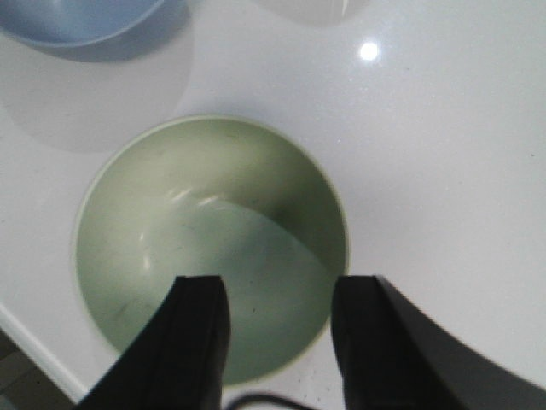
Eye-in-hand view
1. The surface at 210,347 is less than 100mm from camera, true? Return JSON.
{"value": true}
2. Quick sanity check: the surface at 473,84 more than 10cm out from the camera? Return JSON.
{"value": true}
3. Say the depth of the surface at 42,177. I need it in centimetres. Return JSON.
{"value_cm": 26.9}
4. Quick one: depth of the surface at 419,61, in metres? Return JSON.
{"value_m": 0.271}
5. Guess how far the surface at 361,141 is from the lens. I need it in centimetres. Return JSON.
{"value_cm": 26.4}
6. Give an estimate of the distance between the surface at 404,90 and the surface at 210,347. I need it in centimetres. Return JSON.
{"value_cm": 22.9}
